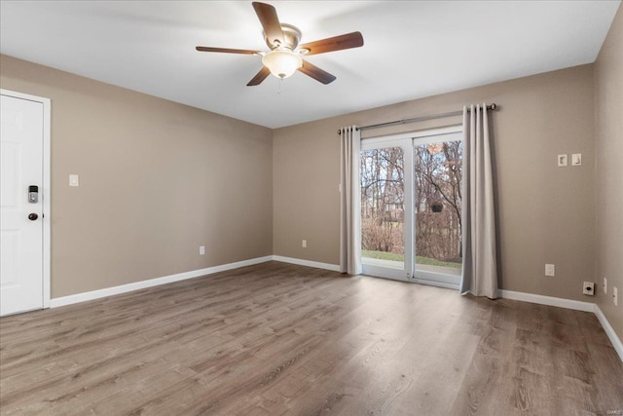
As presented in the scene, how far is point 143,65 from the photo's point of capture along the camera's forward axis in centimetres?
296

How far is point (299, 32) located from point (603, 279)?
3.48 m

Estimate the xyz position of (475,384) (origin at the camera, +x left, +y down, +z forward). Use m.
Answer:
(-1.01, 1.08, 1.75)

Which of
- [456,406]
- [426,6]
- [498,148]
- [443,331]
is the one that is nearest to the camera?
[456,406]

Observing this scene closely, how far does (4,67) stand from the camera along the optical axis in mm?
2770

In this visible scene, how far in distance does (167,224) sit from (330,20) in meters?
3.28

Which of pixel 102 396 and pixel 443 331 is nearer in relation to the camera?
pixel 102 396

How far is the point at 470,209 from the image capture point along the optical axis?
3471mm

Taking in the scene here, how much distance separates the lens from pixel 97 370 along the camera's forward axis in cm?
189

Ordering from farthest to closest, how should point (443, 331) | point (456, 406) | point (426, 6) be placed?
point (443, 331) → point (426, 6) → point (456, 406)

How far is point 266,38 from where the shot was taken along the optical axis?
2205 millimetres

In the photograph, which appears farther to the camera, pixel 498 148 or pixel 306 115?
pixel 306 115

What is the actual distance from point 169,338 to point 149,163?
2.43 metres

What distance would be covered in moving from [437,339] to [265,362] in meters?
1.40

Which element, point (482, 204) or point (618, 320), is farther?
point (482, 204)

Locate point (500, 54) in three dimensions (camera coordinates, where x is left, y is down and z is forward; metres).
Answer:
(-1.82, -1.48, 2.73)

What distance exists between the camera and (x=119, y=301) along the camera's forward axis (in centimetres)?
322

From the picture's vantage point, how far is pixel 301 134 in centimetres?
516

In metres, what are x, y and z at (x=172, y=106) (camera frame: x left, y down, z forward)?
(1.97, -1.44, 4.03)

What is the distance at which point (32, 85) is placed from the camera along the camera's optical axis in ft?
9.57

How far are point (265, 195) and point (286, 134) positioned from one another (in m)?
1.21

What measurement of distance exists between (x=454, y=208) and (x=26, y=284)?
4.93 metres

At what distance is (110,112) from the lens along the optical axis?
11.3 feet
